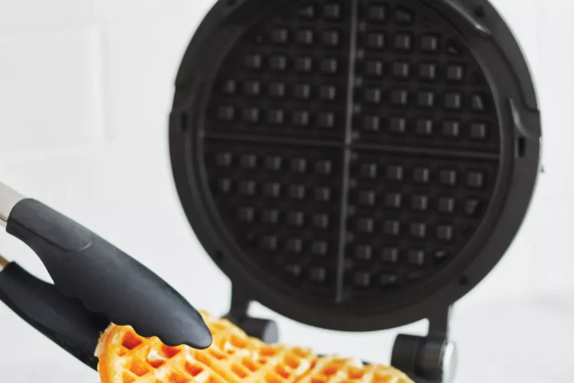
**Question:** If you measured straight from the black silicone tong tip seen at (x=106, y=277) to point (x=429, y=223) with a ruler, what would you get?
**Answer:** 8.7 inches.

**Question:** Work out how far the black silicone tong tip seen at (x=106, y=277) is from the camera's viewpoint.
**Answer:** 27.4 inches.

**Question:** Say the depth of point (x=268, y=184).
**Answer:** 33.6 inches.

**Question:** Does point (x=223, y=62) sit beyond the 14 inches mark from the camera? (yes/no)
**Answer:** Yes.

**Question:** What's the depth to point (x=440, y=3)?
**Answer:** 30.2 inches.

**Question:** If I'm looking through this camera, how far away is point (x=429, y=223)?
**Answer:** 32.2 inches.

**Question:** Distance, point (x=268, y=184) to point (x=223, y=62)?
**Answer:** 3.1 inches.

